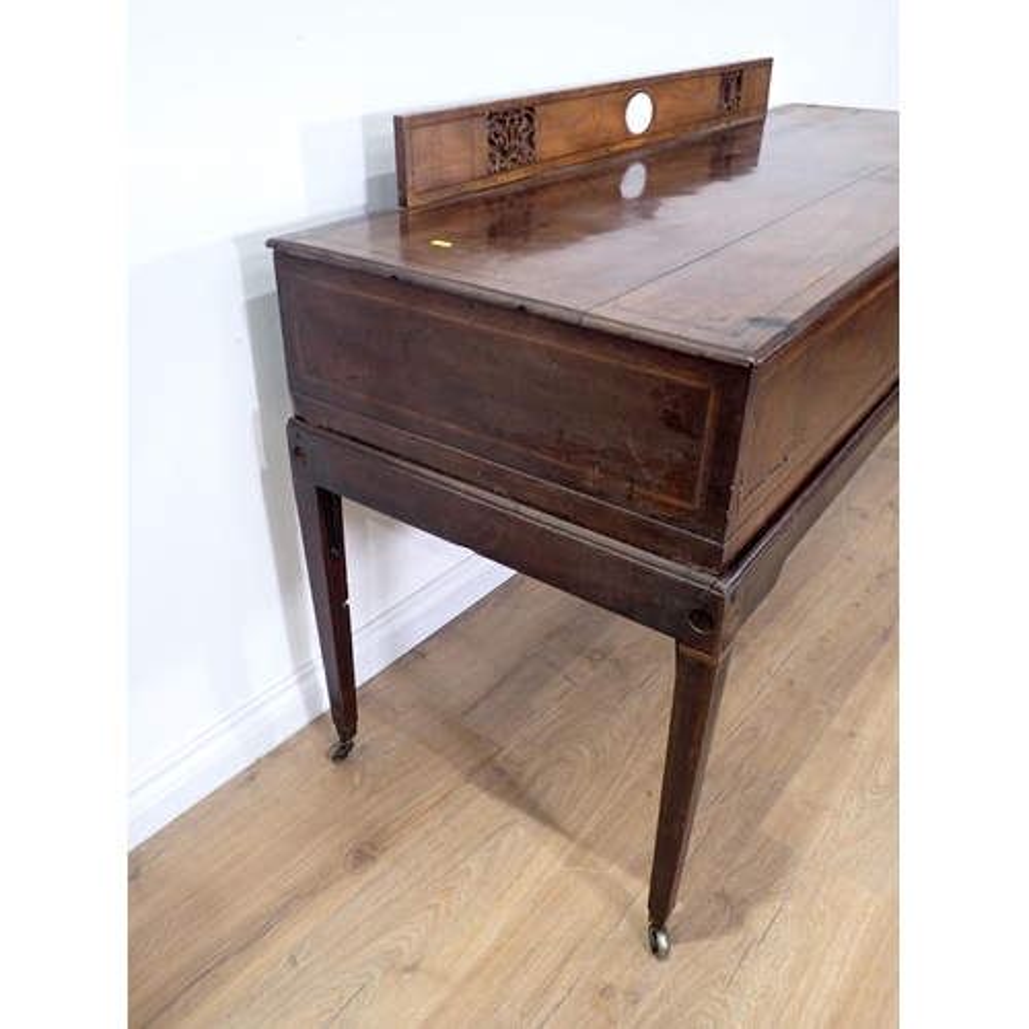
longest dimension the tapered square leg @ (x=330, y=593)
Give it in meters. 0.5 meters
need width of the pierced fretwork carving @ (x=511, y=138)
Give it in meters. 0.1 meters
